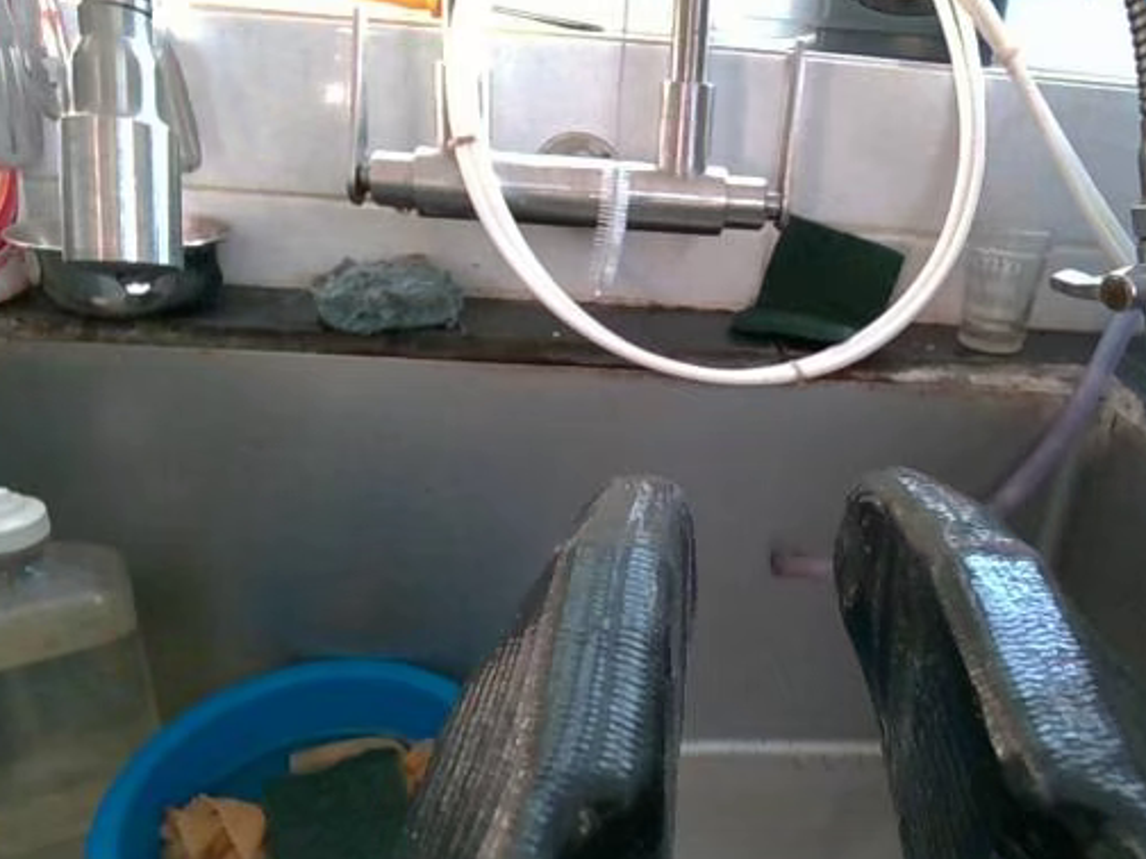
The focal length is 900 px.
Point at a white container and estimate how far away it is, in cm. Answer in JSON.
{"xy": [64, 707], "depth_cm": 39.9}
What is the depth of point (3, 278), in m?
0.392
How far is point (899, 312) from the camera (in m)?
0.416
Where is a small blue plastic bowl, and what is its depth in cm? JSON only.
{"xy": [235, 737], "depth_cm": 43.3}
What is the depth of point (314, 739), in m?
0.453
